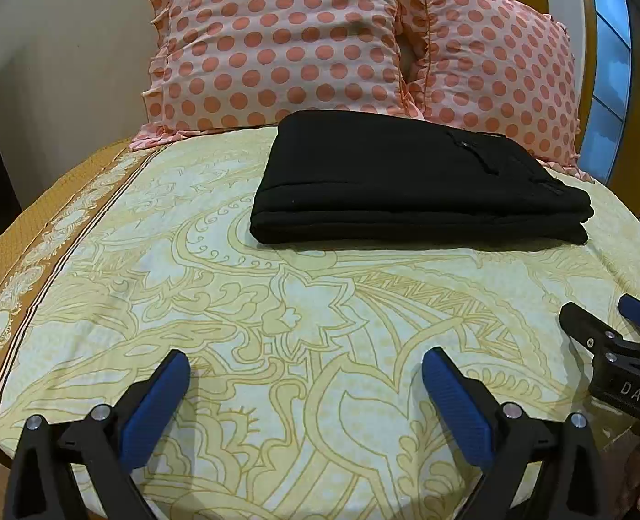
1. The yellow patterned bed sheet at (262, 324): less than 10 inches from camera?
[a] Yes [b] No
[a]
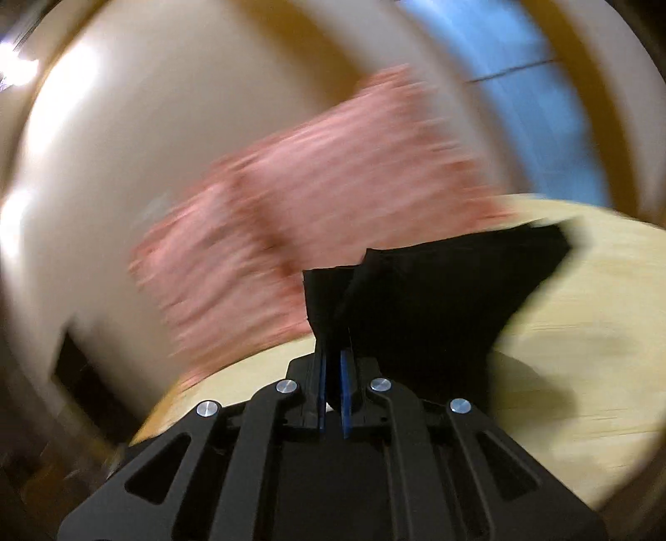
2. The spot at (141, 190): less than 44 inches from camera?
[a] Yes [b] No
[a]
